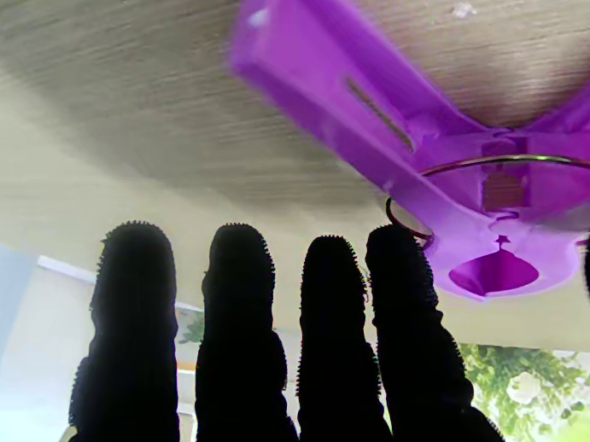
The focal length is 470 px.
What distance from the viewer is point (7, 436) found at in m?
0.555

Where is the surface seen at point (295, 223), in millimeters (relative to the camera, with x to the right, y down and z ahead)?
(1, 1, 224)

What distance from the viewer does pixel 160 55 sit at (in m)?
0.124

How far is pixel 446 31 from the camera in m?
0.093

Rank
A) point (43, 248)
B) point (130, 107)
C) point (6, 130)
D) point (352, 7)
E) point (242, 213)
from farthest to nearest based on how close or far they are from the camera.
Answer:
1. point (43, 248)
2. point (242, 213)
3. point (6, 130)
4. point (130, 107)
5. point (352, 7)

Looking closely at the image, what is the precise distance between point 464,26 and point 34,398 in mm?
623

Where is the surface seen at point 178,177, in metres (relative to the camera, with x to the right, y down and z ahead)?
(-0.046, -0.018, 0.199)

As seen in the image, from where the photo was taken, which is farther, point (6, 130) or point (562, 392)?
point (562, 392)

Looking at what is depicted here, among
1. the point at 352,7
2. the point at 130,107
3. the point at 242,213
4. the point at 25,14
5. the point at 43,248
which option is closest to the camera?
the point at 352,7

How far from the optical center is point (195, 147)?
0.558 feet

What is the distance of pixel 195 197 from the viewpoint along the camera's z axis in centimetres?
21.7

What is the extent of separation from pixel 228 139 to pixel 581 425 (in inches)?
17.96

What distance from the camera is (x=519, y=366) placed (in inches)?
18.05

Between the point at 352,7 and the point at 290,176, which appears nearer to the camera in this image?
the point at 352,7

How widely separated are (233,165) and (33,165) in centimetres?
9.7

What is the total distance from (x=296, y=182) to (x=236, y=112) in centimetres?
4.5

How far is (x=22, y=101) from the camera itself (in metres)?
0.164

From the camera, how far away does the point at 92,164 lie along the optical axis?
0.669ft

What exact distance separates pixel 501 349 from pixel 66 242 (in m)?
0.412

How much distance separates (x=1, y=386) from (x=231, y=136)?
535mm

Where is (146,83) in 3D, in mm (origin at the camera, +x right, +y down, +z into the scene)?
(-41, -39, 138)

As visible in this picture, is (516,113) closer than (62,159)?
Yes

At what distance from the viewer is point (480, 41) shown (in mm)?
93
